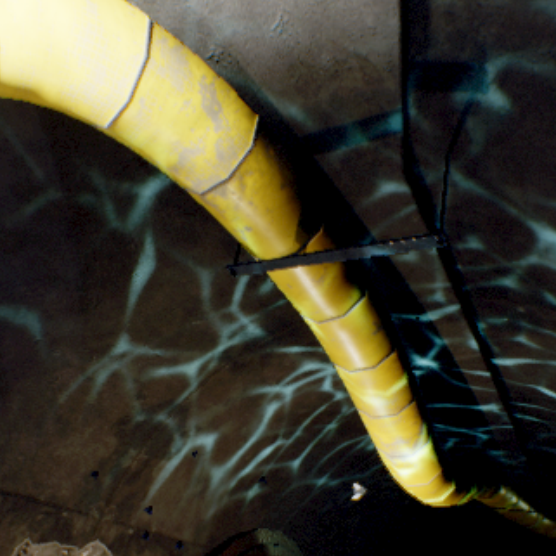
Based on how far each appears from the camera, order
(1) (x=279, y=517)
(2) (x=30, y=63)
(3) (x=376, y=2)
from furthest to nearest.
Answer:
(1) (x=279, y=517) → (3) (x=376, y=2) → (2) (x=30, y=63)

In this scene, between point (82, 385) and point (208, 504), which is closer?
point (82, 385)

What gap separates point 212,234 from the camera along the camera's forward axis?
3.25m

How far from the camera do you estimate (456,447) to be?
5.77m

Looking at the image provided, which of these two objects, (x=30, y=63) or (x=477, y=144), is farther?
(x=477, y=144)

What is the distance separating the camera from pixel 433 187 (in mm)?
2749

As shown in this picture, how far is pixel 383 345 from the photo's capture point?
3155 mm

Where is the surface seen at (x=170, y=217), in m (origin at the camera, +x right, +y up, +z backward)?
(-0.59, 0.30, -3.13)

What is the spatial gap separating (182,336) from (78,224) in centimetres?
109

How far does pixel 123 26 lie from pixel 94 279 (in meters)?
1.64

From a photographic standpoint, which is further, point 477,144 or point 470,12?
point 477,144

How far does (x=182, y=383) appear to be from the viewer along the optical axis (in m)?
4.05

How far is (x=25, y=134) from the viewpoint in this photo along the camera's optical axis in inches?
108

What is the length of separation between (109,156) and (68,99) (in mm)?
906

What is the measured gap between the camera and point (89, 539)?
3.83m

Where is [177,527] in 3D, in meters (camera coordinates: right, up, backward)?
(-0.90, -2.22, -4.57)

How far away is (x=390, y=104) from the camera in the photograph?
7.48 feet

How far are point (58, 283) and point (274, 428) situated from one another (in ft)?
8.30

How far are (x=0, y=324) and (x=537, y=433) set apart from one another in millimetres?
4751

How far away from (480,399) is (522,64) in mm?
3133

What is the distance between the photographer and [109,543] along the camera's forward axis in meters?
3.98

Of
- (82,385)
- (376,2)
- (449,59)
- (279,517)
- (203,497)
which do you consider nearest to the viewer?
(376,2)

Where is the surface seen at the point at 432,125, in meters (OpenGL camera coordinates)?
(0.62, 0.59, -2.44)
